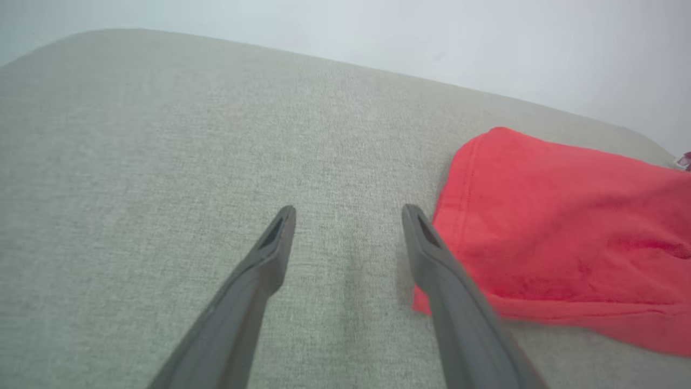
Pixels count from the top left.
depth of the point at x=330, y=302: 6 in
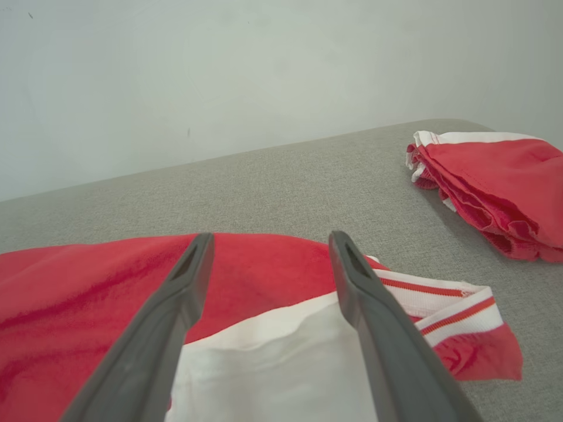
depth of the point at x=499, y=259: 9 in
